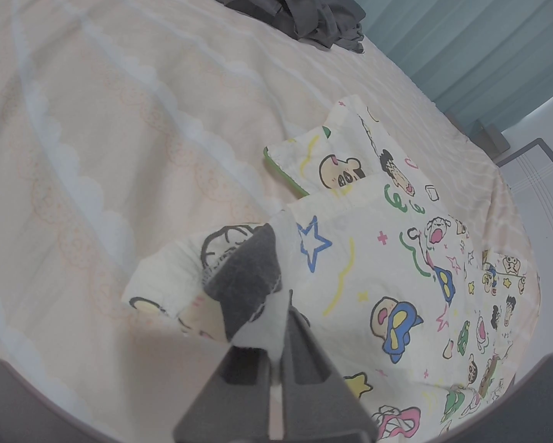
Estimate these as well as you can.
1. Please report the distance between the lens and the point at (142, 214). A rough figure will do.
9 centimeters
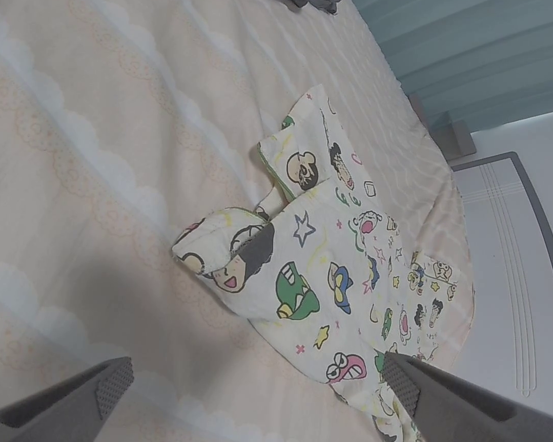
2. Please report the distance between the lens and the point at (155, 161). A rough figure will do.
15 centimeters
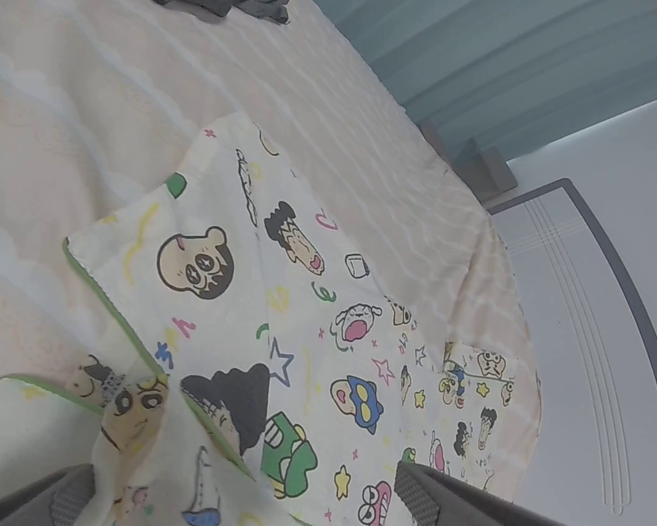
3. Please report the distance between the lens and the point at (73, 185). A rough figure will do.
11 centimeters
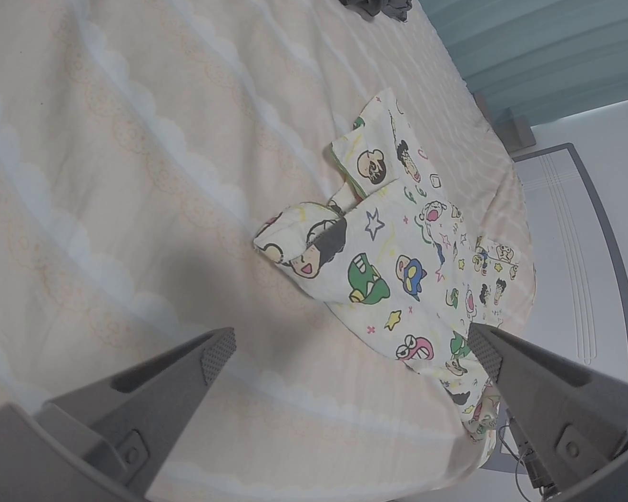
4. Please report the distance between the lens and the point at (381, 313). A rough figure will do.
21 centimeters
